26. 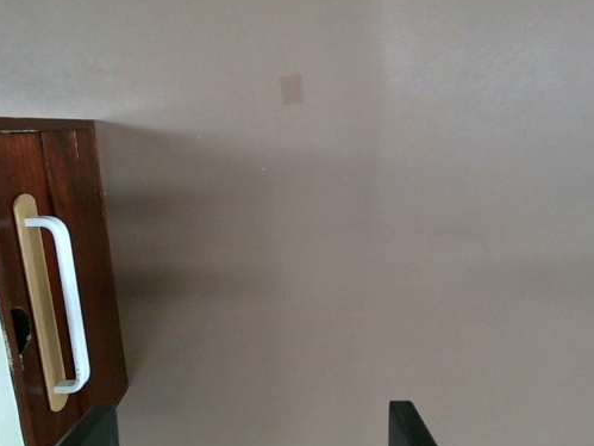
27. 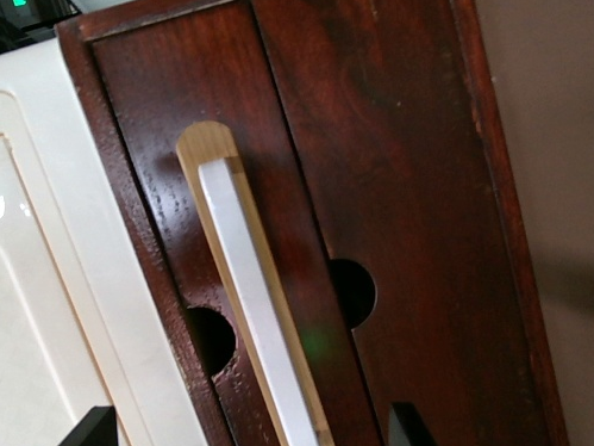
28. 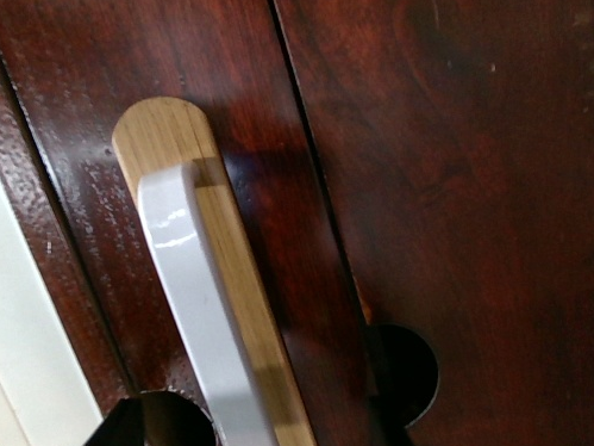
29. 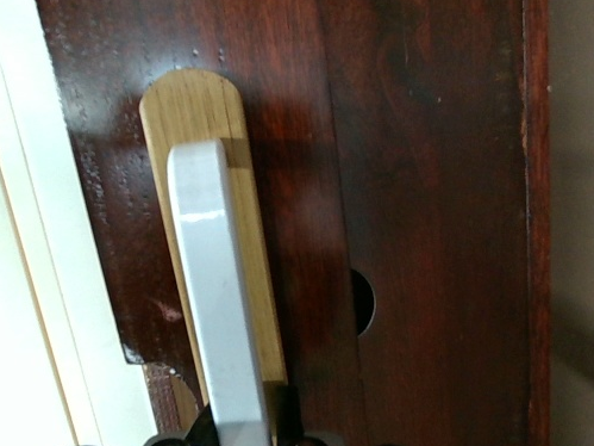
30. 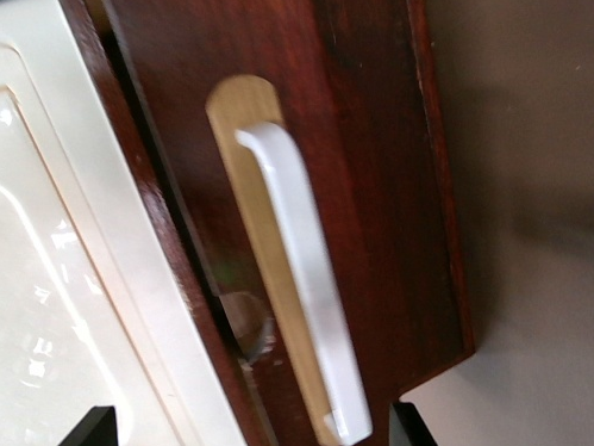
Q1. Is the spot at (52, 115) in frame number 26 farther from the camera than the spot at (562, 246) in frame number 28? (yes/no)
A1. Yes

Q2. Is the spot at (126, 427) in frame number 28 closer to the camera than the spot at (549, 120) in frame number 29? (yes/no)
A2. Yes

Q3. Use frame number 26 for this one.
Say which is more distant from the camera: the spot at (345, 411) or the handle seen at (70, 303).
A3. spot at (345, 411)

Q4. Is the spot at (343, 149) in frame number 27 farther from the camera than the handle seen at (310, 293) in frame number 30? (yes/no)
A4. Yes

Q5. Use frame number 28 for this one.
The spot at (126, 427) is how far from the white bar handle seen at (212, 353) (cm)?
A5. 4.0

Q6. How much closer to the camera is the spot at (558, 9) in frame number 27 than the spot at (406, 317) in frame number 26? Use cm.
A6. 38.3

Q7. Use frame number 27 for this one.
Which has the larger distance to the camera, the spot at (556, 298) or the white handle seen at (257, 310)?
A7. spot at (556, 298)

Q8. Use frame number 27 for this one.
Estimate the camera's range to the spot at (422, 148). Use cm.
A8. 25.1

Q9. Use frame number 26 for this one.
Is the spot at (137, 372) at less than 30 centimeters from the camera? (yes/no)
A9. No

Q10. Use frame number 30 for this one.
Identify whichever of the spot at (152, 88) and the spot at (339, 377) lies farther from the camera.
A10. spot at (339, 377)

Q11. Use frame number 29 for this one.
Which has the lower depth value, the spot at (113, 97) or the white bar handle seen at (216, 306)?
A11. white bar handle seen at (216, 306)

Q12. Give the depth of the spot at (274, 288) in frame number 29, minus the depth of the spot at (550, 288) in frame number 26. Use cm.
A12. -41.3

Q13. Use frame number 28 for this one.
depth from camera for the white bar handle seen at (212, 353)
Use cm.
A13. 11.9

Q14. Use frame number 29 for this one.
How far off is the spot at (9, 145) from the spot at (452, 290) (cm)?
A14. 21.5

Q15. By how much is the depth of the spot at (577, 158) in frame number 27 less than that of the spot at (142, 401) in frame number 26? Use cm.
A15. 40.1

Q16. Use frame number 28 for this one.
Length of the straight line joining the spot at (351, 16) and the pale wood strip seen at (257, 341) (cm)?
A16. 10.3

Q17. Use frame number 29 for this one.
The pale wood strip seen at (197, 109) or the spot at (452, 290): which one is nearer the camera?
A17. pale wood strip seen at (197, 109)

